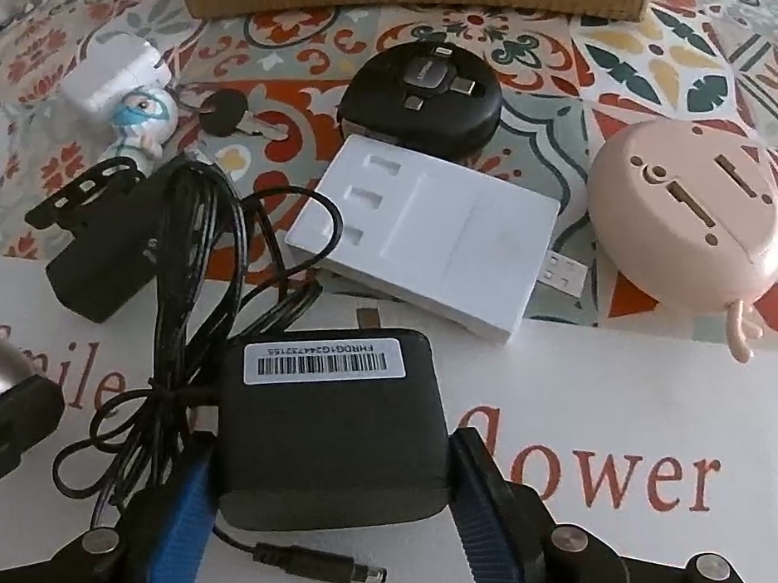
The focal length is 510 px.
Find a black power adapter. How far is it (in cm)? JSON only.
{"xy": [333, 428], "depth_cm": 11.0}
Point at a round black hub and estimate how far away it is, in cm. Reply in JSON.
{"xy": [424, 100], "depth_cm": 15.9}
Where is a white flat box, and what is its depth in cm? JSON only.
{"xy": [433, 245], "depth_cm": 14.8}
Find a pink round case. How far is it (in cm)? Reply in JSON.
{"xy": [690, 212], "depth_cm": 11.7}
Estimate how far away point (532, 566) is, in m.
0.070
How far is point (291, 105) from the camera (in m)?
0.203
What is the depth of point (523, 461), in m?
0.135
